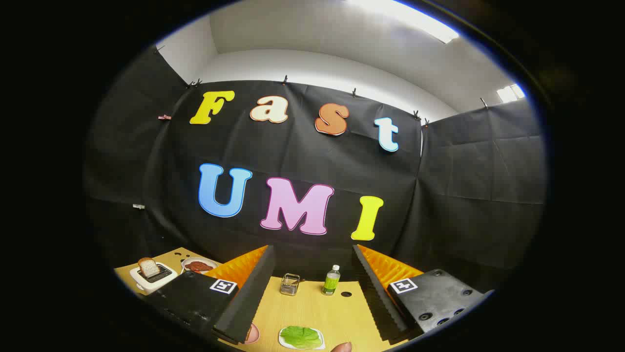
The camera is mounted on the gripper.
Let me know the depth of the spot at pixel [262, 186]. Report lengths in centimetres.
Somewhere near 79.1 centimetres.
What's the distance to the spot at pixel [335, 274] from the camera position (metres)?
About 0.591 metres from the camera.
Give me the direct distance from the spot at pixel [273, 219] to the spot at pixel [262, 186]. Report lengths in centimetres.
Roughly 20.3 centimetres in a straight line.
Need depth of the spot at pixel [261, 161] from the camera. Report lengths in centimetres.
80.5 centimetres.
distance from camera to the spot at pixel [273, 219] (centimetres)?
Close to 78.0 centimetres.
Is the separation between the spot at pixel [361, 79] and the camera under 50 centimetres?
No
